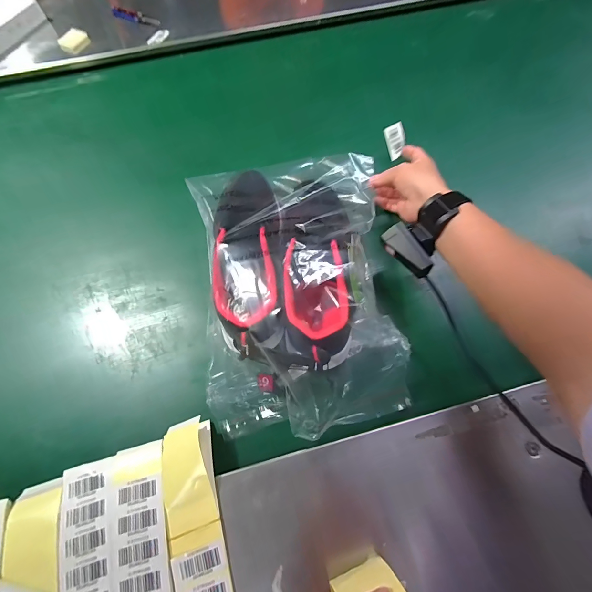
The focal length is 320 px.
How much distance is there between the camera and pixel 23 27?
24.75 inches

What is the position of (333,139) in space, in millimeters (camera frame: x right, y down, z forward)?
(89, -374, 754)

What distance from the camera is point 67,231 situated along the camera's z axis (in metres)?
0.545

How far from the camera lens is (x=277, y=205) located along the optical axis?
40.2 cm

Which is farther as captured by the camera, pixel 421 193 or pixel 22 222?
pixel 22 222

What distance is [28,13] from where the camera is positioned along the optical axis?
62.6 cm

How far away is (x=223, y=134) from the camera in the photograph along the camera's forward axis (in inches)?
26.46

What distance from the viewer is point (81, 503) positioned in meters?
0.332

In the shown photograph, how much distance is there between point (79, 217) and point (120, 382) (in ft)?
1.088

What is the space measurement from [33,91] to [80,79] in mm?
92

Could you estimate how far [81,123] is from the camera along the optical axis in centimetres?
59.0

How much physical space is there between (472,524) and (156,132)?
820 millimetres

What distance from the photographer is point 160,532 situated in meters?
0.315

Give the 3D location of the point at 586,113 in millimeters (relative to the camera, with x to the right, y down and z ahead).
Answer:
(520, -327, 563)

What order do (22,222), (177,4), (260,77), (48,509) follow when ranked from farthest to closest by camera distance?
(177,4) > (260,77) > (22,222) > (48,509)

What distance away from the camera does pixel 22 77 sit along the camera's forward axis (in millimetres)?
629

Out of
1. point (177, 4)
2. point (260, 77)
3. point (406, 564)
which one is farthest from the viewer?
point (177, 4)

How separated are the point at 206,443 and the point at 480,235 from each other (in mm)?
370

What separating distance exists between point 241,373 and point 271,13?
0.904 metres

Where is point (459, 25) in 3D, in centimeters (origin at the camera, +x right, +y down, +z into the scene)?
(35.3, -58.4, 68.2)

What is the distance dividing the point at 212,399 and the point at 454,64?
818mm

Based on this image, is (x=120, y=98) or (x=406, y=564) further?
(x=120, y=98)

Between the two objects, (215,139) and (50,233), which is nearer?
(50,233)
